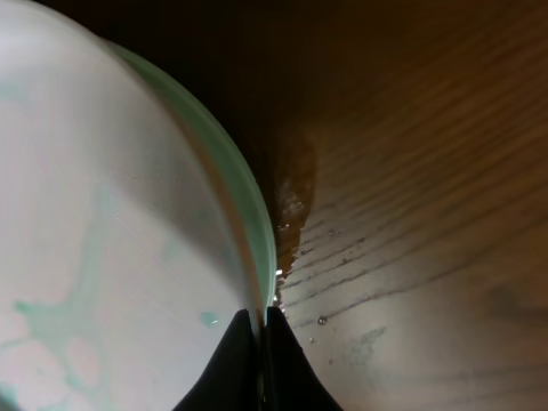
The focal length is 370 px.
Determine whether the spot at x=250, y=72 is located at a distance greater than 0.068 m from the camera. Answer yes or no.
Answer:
yes
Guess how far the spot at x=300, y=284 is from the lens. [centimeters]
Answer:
about 17.0 cm
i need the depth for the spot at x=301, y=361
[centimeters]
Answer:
about 7.4 cm
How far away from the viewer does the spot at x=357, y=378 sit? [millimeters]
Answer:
about 185 mm
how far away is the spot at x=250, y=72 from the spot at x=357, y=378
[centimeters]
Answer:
about 15.2 cm
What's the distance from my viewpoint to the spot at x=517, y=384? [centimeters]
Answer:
about 17.9 cm
